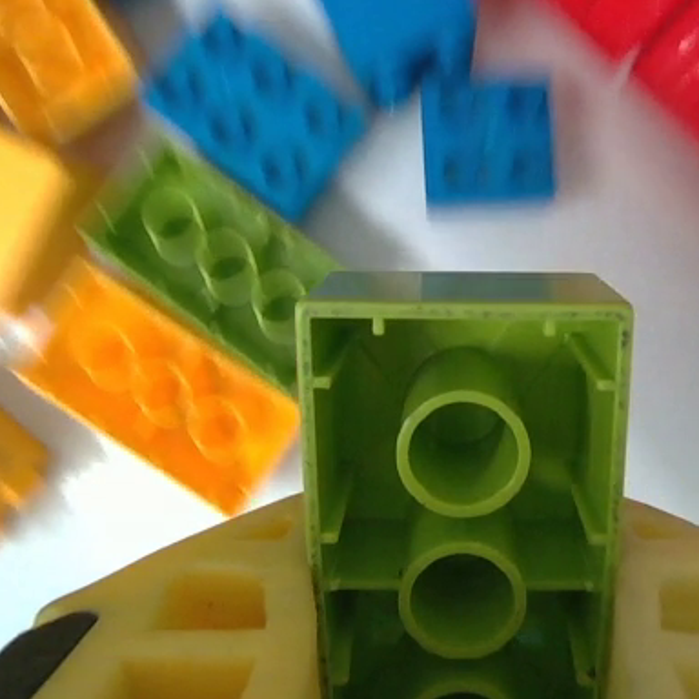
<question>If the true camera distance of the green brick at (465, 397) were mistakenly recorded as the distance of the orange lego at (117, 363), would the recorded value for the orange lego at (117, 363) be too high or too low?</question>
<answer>too low</answer>
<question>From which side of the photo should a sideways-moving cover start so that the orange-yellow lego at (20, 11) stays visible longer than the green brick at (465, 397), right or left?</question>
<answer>right</answer>
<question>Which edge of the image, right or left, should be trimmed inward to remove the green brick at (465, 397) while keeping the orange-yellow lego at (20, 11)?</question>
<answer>right</answer>
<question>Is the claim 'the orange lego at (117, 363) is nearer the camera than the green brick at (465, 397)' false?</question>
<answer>yes</answer>
